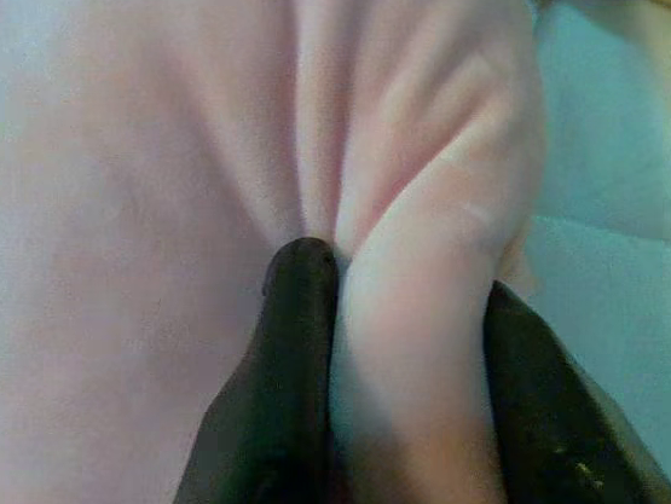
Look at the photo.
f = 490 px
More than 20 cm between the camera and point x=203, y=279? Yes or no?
No.
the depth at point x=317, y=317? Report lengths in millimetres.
Approx. 72 mm.
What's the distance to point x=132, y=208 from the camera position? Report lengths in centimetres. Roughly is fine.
Approx. 9 cm.
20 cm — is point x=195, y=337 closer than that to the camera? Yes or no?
Yes.
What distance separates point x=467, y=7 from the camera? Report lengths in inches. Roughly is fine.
Approx. 4 in.
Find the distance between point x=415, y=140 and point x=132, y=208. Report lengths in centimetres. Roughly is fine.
Approx. 5 cm.
